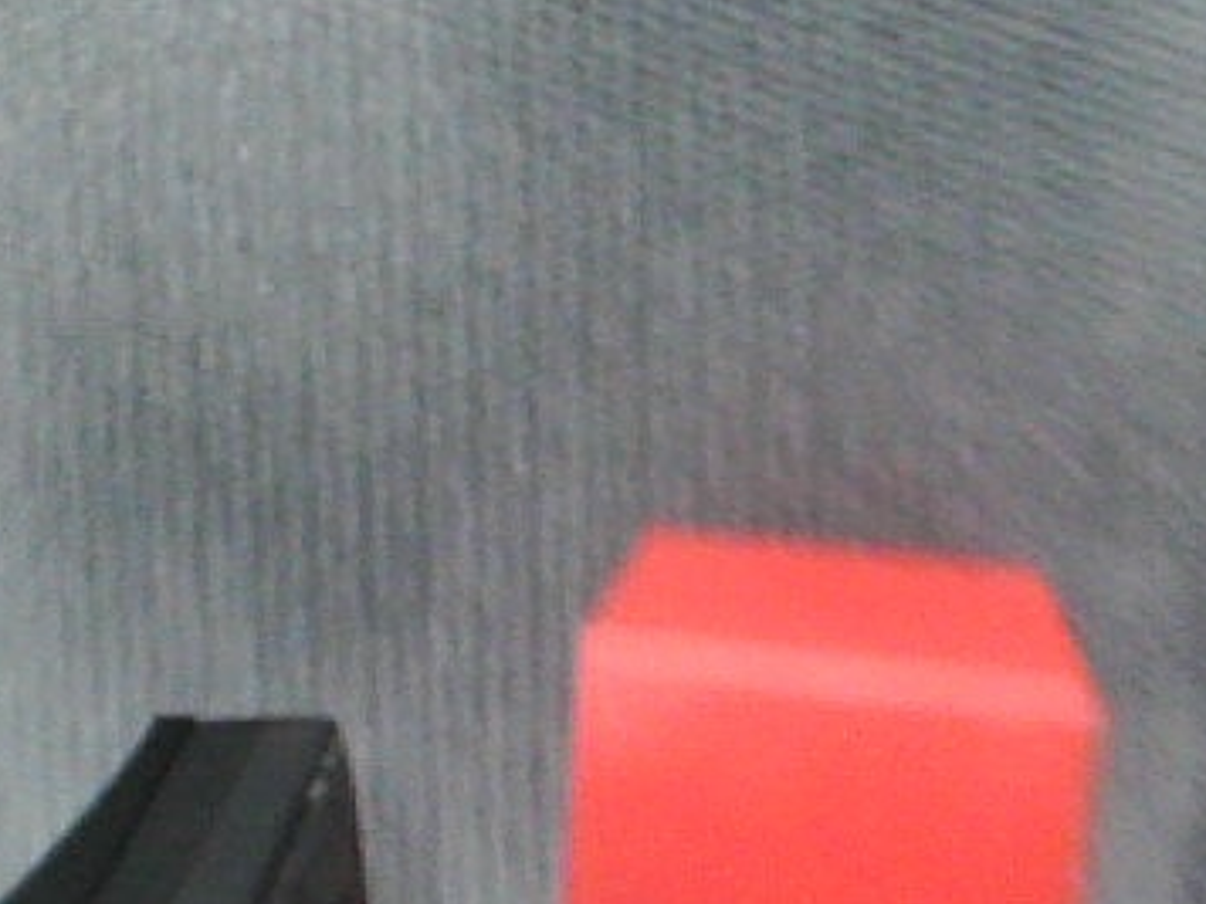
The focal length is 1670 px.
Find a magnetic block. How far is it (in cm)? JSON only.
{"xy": [838, 743], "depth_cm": 10.7}
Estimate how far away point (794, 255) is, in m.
0.14
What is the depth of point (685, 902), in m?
0.11
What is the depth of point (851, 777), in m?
0.11
